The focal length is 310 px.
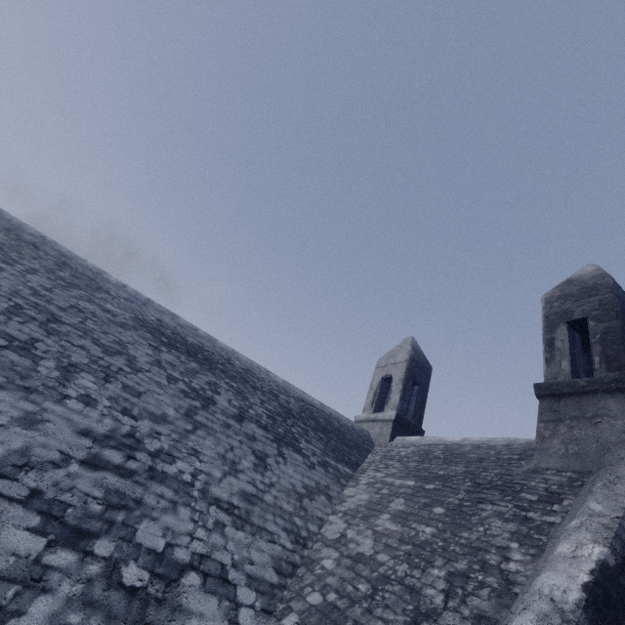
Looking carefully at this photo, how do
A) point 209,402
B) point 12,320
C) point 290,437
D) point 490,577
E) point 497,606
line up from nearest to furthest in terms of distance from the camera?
point 497,606, point 490,577, point 12,320, point 209,402, point 290,437

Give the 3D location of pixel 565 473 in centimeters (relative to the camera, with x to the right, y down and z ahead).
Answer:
(372, 236, 458)

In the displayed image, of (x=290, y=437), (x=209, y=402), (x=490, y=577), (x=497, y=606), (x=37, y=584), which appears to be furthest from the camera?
(x=290, y=437)

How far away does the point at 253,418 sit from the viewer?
6383 millimetres

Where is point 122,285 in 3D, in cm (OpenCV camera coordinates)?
(-453, -64, 746)

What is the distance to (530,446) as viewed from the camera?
5840 mm

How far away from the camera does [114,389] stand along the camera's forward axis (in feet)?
15.4

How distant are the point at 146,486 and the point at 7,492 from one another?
4.23 feet

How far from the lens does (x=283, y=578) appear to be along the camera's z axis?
3959 millimetres

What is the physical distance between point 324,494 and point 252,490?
66.5 inches

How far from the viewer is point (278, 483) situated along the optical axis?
5285 millimetres

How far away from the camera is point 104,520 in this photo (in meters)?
3.21

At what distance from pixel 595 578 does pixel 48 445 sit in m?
5.38

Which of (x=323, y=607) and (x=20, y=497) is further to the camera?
(x=323, y=607)

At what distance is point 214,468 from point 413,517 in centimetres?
304

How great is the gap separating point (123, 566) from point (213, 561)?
98 centimetres

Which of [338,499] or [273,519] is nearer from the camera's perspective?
[273,519]

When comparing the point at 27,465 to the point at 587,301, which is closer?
the point at 27,465

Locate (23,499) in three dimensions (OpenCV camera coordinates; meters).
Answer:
(-2.71, 1.76, 2.93)

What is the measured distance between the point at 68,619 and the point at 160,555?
87 cm

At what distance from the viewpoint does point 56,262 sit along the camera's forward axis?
6.68 meters

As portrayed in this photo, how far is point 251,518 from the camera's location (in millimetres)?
4383

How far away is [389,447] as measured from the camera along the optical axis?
8516 mm
